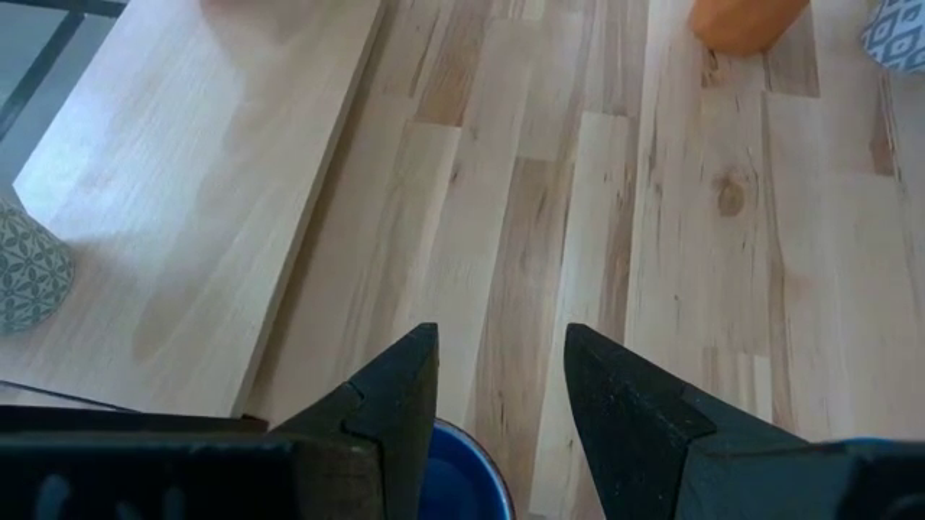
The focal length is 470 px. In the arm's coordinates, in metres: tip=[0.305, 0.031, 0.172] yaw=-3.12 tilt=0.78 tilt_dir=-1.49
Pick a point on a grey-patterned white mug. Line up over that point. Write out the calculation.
Grey-patterned white mug: at (36, 265)
Where the gripper would land: (502, 427)
Gap right in the image ≈ -0.243 m
Gap up in the image ≈ 0.075 m
Image right, in the arm's axes = (cos(yaw), sin(yaw)) = (cos(-3.12), sin(-3.12)) = (-1.000, -0.022)
Image up, in the arm's axes = (-sin(yaw), cos(yaw)) = (0.022, -1.000)
Move = gap right × image right + gap up × image up = -0.243 × (-1.000, -0.022) + 0.075 × (0.022, -1.000) = (0.245, -0.070) m
New position = tip + move = (0.305, 0.031) + (0.245, -0.070) = (0.550, -0.039) m
Distance to move = √(0.245² + (-0.070)²) = 0.255 m
Lined up already (within 0.02 m)? 0.255 ≥ 0.02, so no
